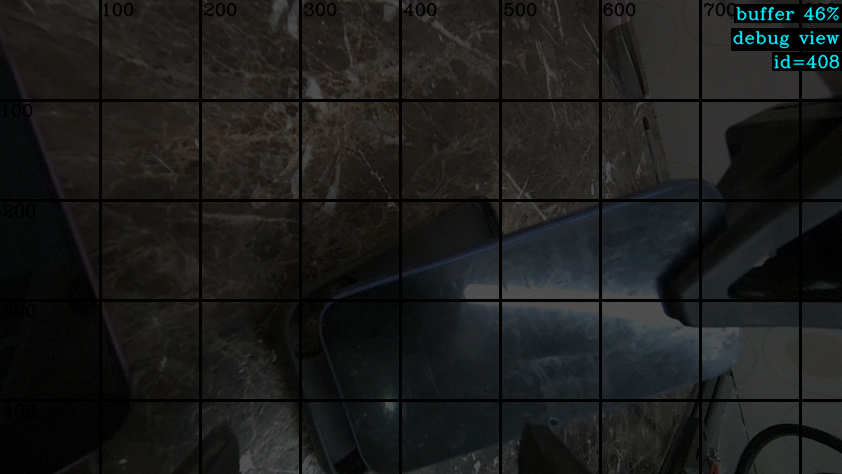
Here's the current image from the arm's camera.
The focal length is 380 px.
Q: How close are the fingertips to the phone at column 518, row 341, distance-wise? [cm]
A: ~6.6 centimetres.
